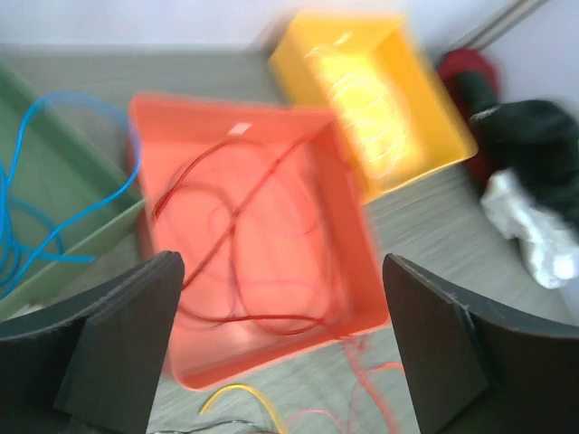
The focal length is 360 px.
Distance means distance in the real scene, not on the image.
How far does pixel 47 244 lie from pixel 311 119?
0.790 feet

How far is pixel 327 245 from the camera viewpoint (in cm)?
36.2

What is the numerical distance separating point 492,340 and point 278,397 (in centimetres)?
25.5

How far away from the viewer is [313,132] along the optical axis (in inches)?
14.33

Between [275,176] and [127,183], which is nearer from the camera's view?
[127,183]

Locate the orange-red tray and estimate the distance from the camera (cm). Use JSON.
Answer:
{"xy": [163, 136], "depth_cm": 29.3}

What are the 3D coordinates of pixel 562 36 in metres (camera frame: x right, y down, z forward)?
(0.392, -0.263, 0.508)

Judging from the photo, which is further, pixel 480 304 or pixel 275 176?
pixel 275 176

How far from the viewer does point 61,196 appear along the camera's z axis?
0.26m

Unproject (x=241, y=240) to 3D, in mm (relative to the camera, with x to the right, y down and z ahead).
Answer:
(-44, 20, 320)

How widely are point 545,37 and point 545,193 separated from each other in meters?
0.27

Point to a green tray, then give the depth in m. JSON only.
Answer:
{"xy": [81, 244], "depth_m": 0.198}

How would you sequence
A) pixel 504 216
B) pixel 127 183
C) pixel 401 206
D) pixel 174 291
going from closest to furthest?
pixel 174 291 < pixel 127 183 < pixel 401 206 < pixel 504 216

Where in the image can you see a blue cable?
(17,147)

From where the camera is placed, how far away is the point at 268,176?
13.99 inches

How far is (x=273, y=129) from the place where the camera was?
1.139 feet

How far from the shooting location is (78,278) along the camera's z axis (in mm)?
249

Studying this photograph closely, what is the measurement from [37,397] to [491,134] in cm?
51.8

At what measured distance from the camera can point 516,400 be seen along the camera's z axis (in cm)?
6.6

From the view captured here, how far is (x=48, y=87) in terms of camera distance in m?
0.28

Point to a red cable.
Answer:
[232, 221]
